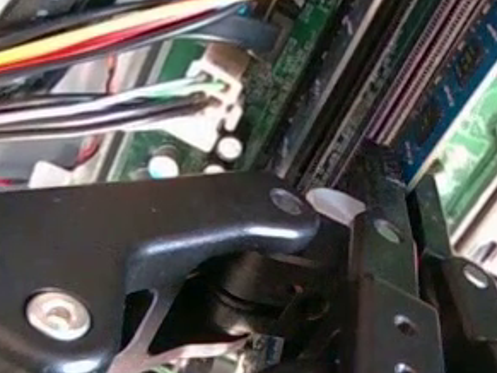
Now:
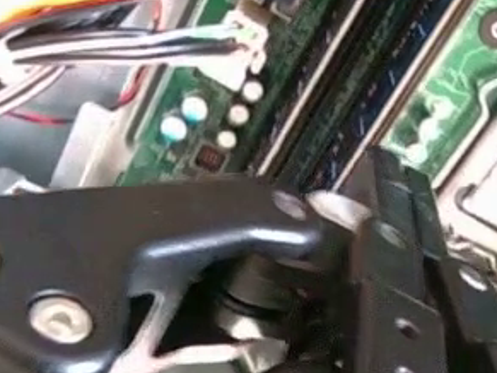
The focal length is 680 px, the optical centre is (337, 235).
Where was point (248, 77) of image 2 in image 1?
[222, 135]
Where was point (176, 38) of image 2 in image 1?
[129, 100]
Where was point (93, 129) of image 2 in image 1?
hidden
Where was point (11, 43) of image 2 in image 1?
out of view
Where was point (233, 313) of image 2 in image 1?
moved
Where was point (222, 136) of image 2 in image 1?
hidden
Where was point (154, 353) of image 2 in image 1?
on the gripper
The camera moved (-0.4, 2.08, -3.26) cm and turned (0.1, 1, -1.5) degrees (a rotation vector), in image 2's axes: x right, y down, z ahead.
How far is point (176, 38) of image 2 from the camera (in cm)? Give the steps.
Match in image 1: (129, 100)
Lens distortion: small
With the camera's turn undone = (129, 100) rotated by (-0.1, -1, 1.5) degrees = (120, 95)
Parallax in y = 95 - 38 = 57 px
Pixels from centre = 95 - 235 = -140 px
Depth = (focal length * move down - pixels from centre * move ahead) / parallax = (680 * 2.08 - (-140) * (-3.26)) / 57 = (1414.4 - 456.4) / 57 = 958 / 57 = 16.8 cm
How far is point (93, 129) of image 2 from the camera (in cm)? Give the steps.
Match in image 1: hidden, so can't triangulate
Estimated depth: about 22.6 cm
